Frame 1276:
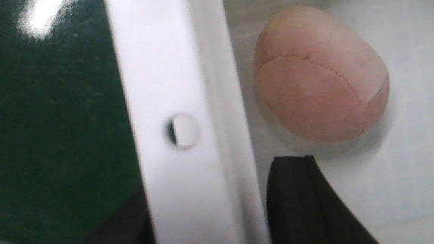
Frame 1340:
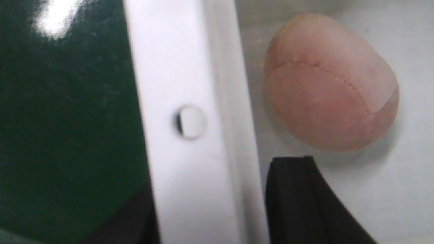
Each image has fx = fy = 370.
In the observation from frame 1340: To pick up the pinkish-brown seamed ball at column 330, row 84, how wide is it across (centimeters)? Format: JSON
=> {"value_cm": 8.7}
